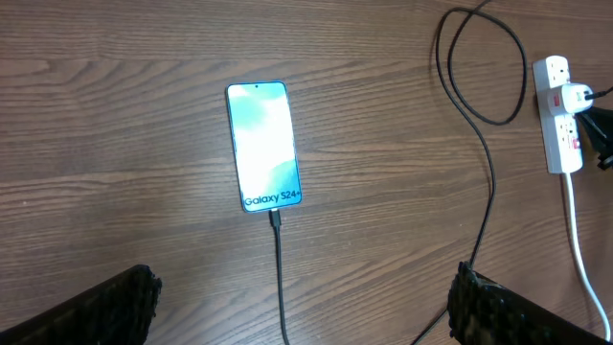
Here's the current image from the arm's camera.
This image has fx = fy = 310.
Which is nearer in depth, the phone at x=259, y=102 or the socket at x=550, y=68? phone
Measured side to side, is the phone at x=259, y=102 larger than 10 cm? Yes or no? no
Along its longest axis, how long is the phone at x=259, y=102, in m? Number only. 0.156
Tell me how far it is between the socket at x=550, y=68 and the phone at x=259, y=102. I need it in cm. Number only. 51.5
